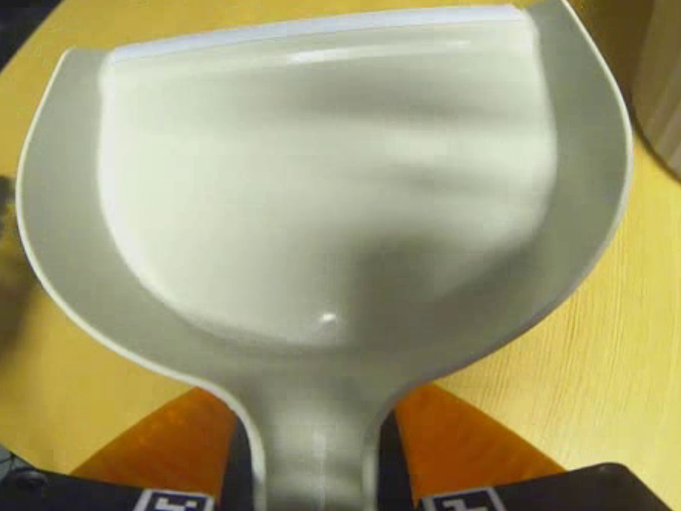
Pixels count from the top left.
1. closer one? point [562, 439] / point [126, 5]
Point [562, 439].
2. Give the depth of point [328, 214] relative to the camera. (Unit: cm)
Roughly 16.5 centimetres.
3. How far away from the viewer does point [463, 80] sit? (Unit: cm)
Roughly 16.3 centimetres.
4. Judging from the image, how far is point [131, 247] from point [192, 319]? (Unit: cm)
Roughly 3.9 centimetres.
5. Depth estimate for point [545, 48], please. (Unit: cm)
Roughly 15.7 centimetres.
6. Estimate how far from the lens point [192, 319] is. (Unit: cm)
Roughly 15.8 centimetres.
